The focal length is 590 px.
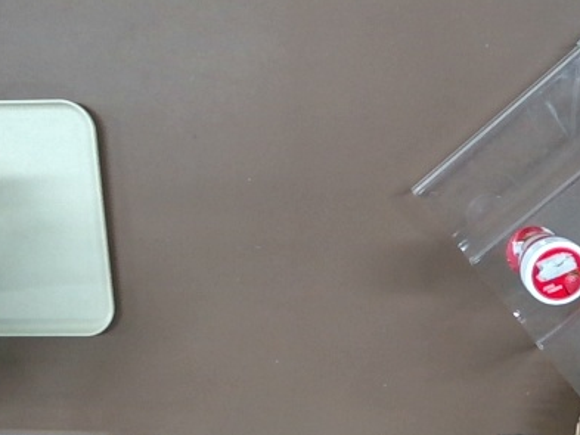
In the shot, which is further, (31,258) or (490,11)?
(31,258)

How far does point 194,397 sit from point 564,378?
0.41 metres

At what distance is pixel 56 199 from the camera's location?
2.132 feet

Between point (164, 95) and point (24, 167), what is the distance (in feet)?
0.54

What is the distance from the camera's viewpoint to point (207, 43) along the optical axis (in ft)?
1.97

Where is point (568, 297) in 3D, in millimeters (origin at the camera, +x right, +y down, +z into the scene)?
(205, 59, 407)

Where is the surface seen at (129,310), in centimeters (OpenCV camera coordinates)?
(-17.2, 10.1, 66.1)

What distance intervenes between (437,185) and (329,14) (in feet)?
0.65

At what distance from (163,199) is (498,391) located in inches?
16.29

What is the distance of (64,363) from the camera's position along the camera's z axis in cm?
68.6

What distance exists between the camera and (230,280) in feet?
2.09

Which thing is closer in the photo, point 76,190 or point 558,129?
point 558,129

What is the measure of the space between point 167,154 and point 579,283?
1.365 ft

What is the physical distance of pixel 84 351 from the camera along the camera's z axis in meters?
0.68

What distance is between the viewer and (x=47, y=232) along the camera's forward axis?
65.7cm

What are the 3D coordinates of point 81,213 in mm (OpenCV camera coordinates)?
(-213, -4, 648)

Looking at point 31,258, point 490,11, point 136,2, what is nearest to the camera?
point 490,11

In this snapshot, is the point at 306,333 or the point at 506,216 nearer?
the point at 506,216

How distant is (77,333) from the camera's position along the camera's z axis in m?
0.67

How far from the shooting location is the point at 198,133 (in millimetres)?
616

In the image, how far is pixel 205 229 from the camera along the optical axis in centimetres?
63.1

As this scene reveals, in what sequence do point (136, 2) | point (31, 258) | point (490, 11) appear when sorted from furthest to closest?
point (31, 258) → point (136, 2) → point (490, 11)

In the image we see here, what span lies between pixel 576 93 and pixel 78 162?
50.3 cm
